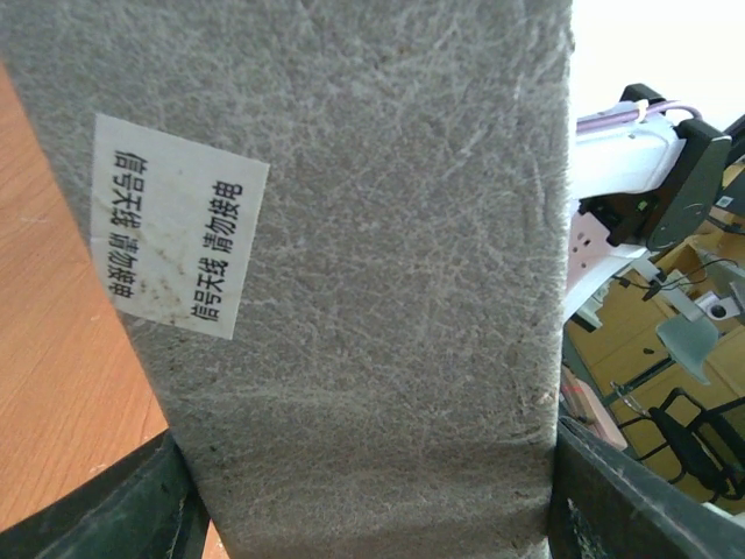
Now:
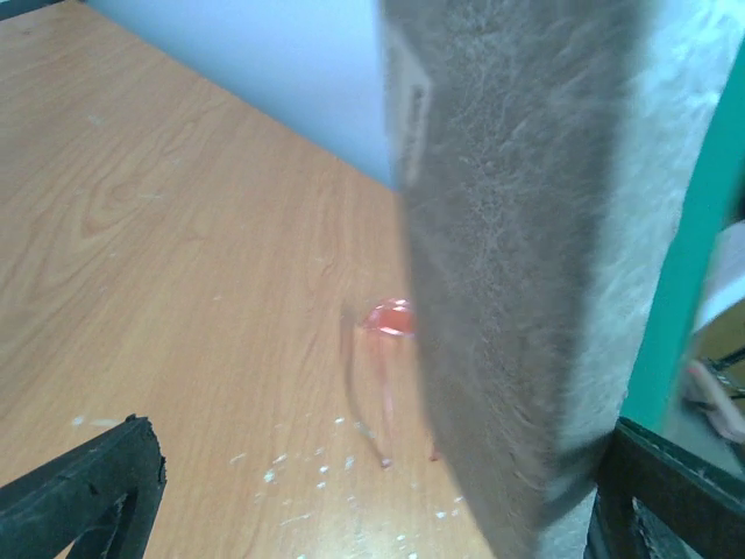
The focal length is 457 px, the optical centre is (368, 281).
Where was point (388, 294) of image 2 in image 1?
hidden
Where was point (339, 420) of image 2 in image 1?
hidden
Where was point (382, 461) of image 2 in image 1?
hidden
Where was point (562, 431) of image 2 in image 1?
moved
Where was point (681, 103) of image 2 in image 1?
moved
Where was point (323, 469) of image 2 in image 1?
hidden
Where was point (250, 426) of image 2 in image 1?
[116, 438]
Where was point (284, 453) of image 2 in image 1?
hidden
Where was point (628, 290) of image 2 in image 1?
moved
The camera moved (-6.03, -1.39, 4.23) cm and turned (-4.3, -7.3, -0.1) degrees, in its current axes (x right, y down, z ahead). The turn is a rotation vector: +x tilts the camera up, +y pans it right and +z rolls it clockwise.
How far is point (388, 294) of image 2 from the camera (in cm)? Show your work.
Same point in image 1: hidden, so can't triangulate
Depth by eye ≈ 53.2 cm
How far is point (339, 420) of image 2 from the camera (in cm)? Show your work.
Same point in image 1: hidden, so can't triangulate
Depth by eye ≈ 37.6 cm
